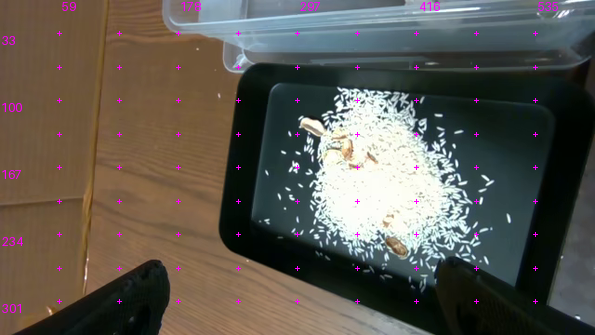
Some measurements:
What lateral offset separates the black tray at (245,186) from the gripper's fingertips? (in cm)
left by 5.7 cm
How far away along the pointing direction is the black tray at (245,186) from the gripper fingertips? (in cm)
roughly 21.4 cm
